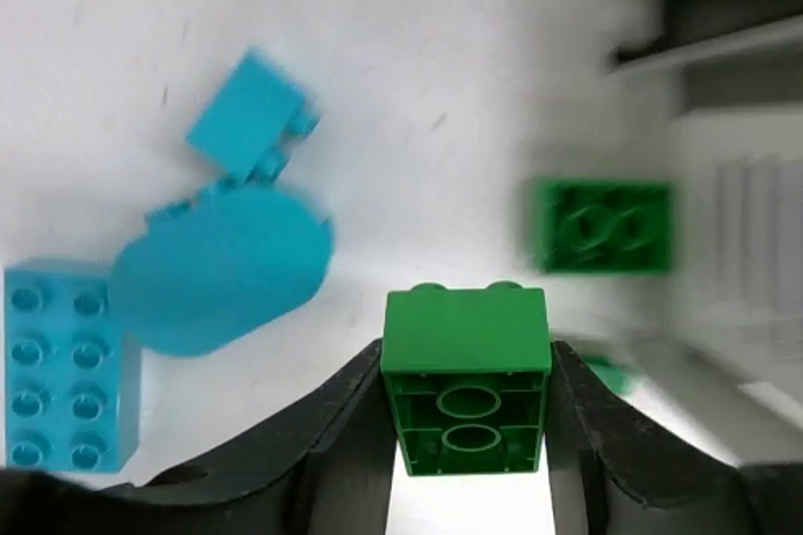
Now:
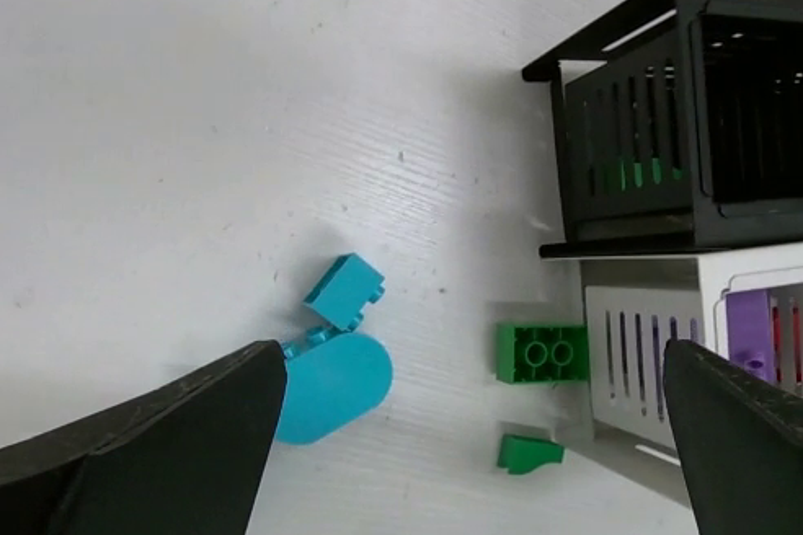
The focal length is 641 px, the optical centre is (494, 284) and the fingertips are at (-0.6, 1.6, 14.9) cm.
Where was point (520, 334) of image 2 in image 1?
[563, 196]
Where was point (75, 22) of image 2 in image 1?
out of view
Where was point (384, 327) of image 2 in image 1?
[342, 181]
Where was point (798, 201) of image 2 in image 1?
out of view
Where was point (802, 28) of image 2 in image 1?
out of view
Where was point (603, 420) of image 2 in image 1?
[693, 337]
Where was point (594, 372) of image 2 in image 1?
[690, 259]
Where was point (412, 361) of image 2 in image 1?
[384, 236]
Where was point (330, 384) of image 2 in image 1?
[222, 265]
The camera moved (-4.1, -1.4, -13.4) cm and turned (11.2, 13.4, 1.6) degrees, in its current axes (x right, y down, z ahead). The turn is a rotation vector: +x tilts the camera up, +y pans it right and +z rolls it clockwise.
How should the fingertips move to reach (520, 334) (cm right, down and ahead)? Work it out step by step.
Same point in image 1: (563, 196)
Lens distortion: small
Corrected for the turn = (563, 196) rotated by (-11.2, -13.4, -1.6) degrees = (411, 323)
Disparity in x = 411 - 520 = -109 px
Pixels from centre = 411 - 494 = -83 px
Depth = (focal length · move right - pixels from centre · move ahead) / disparity = (641 · (-4.1) - (-83) · (-13.4)) / (-109) = (-2628.1 - 1112.2) / (-109) = -3740.3 / (-109) = 34.3 cm
Right of the camera = (x - centre x) · depth / focal length = (520 - 494) · 34.3 / 641 = 1.4 cm
Down from the camera = (y - centre y) · depth / focal length = (334 - 284) · 34.3 / 641 = 2.7 cm
From the fingertips = (right, down, depth) - fingertips = (1.4, 2.7, 34.3) - (-0.6, 1.6, 14.9) = (2.0, 1.1, 19.4) cm
Between the fingers? no
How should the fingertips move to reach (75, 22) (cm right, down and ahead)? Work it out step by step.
Same point in image 1: out of view, so can't triangulate
Depth by eye ≈ 27.3 cm
Right of the camera ≈ -18.1 cm
Down from the camera ≈ -11.4 cm
From the fingertips = (right, down, depth) - fingertips = (-18.1, -11.4, 27.3) - (-0.6, 1.6, 14.9) = (-17.5, -13.0, 12.4) cm
Between the fingers? no
